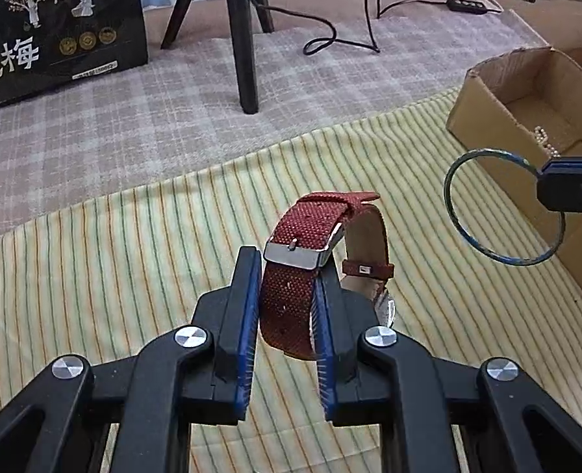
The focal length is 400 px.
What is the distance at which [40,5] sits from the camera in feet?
0.828

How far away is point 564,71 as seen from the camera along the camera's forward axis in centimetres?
32.5

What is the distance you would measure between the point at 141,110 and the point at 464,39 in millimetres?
394

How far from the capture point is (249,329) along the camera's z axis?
8.9 centimetres

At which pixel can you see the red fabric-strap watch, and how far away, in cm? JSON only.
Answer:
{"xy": [314, 262], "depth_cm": 10.9}

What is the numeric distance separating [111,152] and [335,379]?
268 mm

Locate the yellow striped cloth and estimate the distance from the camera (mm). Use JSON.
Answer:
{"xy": [21, 307], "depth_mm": 210}

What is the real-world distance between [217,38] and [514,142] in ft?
0.997

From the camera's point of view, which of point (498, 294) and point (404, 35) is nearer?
point (498, 294)

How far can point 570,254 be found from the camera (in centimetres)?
25.2

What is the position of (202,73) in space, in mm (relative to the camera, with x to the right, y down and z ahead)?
(-83, -150, 345)

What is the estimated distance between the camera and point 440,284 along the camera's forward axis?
25.2 centimetres

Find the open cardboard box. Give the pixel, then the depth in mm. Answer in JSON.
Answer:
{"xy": [495, 112], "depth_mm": 263}

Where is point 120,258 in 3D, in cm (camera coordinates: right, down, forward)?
(-10.7, 1.7, 23.7)

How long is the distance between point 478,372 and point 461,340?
0.174 meters

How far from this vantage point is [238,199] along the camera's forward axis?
0.272m

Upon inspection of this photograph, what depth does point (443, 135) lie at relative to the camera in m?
0.325

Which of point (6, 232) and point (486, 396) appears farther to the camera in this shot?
point (6, 232)

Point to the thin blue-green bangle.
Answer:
(502, 206)

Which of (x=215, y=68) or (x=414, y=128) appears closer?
(x=414, y=128)

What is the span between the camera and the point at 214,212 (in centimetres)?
26.6
